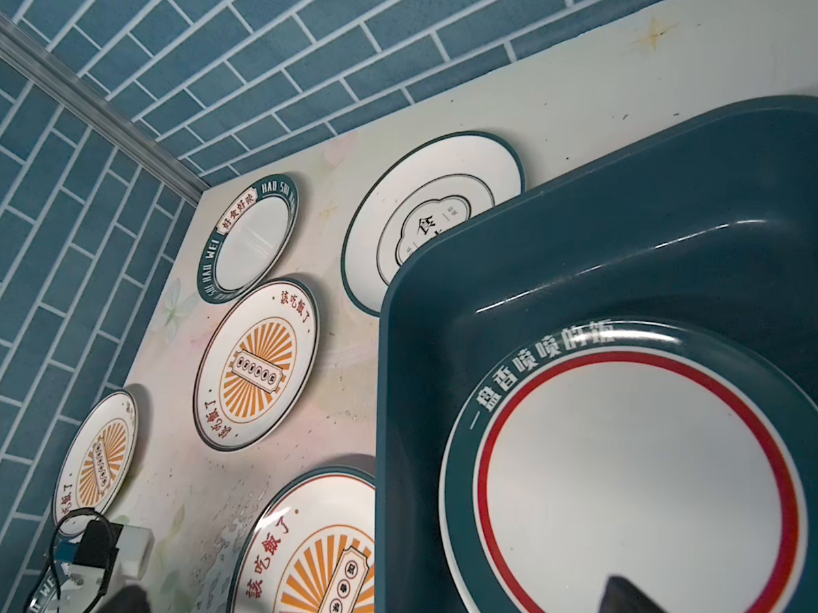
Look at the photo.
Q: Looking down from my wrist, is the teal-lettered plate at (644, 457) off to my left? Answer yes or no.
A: no
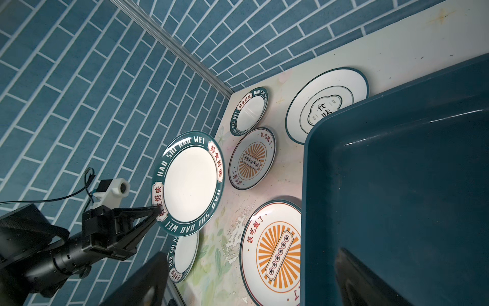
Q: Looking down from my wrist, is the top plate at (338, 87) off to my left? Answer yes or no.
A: no
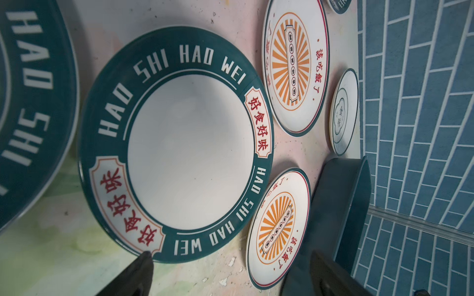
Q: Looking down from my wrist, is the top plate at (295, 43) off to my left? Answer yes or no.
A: no
